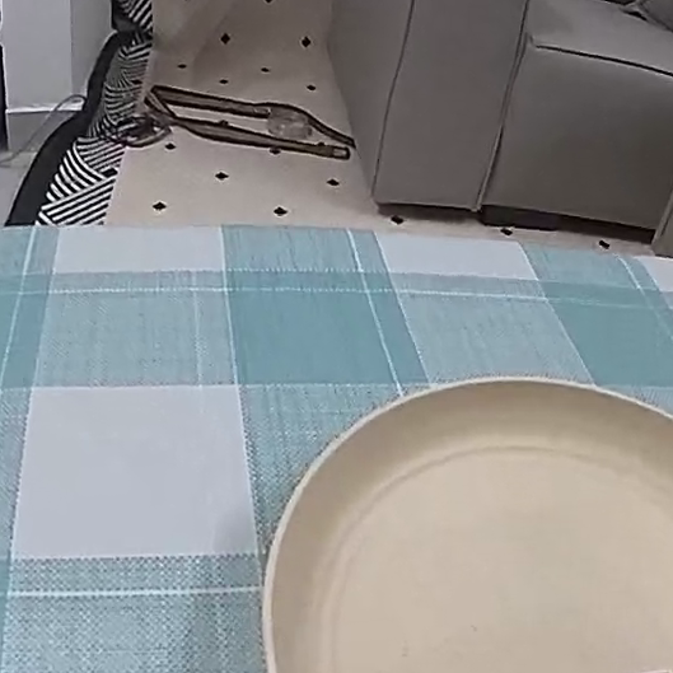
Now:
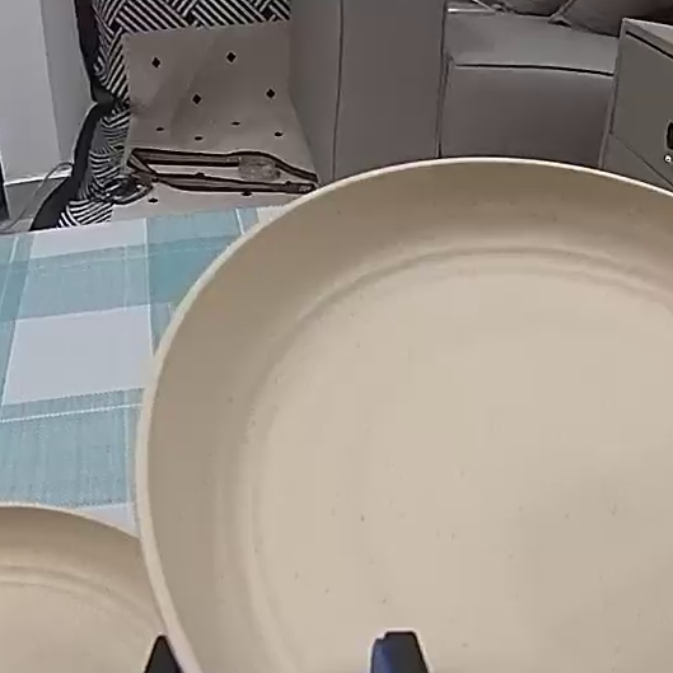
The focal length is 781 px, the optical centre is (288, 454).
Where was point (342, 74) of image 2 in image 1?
[409, 37]
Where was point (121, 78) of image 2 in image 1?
[146, 6]
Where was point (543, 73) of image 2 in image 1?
[627, 69]
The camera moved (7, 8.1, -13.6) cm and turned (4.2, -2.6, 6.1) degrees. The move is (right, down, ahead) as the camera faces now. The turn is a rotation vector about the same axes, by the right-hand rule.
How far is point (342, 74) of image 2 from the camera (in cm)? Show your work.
Match in image 1: (409, 37)
Lens distortion: too large to triangulate
Estimated depth ≈ 117.1 cm
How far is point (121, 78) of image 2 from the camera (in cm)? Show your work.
Match in image 1: (146, 6)
Lens distortion: too large to triangulate
Estimated depth ≈ 181.6 cm
